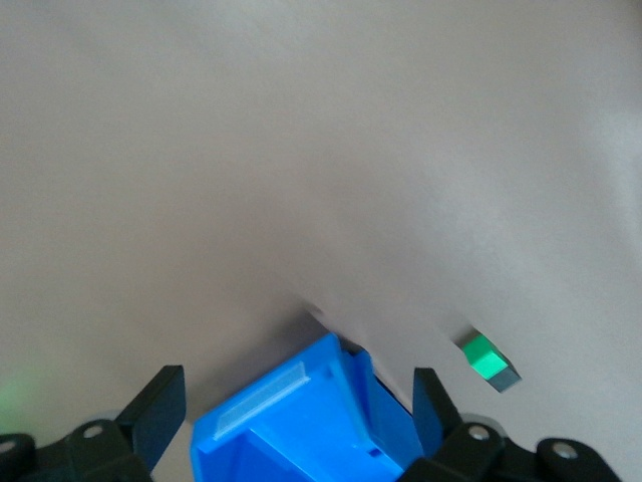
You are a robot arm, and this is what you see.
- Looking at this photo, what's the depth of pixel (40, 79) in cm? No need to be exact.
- 37 centimetres
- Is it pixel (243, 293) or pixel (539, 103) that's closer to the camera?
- Pixel (539, 103)
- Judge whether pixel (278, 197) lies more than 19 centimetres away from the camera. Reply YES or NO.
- YES
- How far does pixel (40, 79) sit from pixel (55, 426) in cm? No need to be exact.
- 48 centimetres
